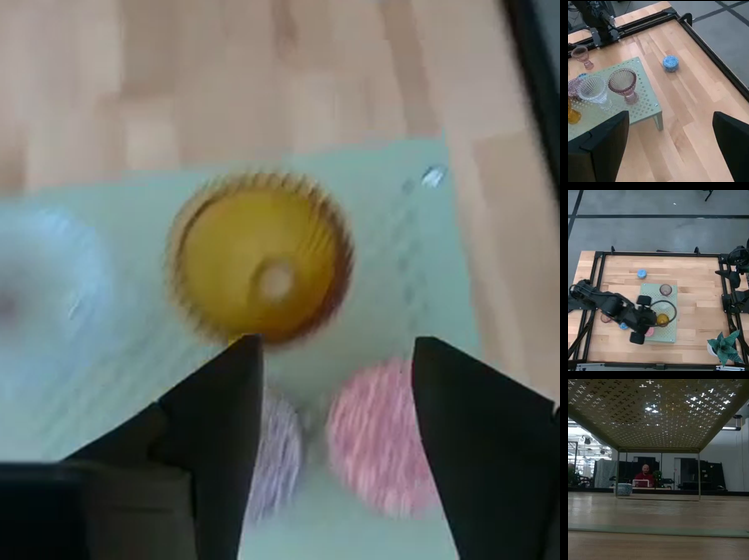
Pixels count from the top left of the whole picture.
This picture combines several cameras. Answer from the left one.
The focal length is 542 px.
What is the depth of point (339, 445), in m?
0.226
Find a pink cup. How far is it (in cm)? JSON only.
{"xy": [390, 437], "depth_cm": 22.3}
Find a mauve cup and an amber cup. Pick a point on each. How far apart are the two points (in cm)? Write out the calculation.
Mauve cup: at (278, 451), depth ≈ 22.8 cm
Amber cup: at (259, 260), depth ≈ 19.5 cm
Difference in the image plane ≈ 8.0 cm
Depth difference = 22.8 - 19.5 = 3.3 cm
Distance = sqrt(difference in the image plane^2 + depth difference^2) = sqrt(8.0^2 + 3.3^2) = 8.7 cm
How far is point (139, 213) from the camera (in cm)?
30.5
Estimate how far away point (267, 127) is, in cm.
45.5
